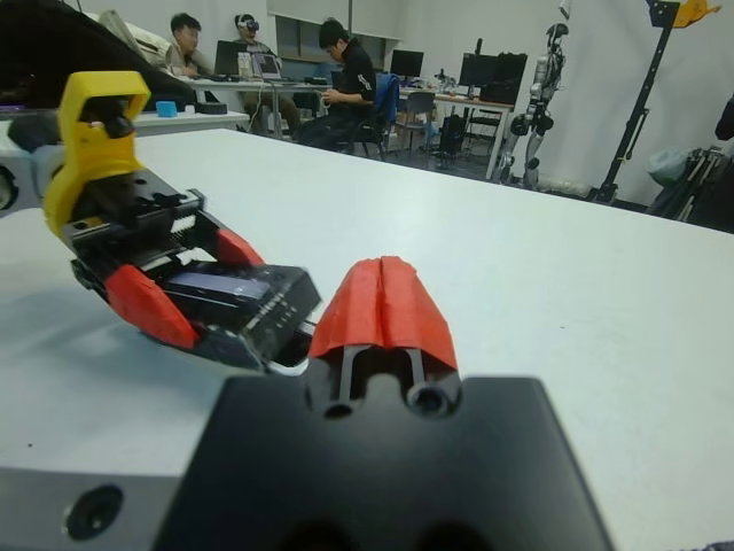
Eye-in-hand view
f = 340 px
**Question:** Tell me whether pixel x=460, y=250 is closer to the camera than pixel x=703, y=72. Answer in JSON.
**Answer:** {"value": true}

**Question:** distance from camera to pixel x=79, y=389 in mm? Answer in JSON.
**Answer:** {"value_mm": 177}

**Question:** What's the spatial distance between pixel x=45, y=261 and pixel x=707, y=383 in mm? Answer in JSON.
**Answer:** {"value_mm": 507}

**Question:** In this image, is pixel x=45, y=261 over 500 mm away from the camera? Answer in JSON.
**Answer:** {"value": false}

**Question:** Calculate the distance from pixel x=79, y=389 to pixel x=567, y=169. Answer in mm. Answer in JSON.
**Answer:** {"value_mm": 3579}

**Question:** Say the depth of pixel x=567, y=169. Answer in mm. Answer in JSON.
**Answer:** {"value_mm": 3020}

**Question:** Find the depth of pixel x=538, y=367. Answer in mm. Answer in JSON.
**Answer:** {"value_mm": 216}

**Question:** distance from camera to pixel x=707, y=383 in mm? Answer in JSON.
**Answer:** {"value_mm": 214}

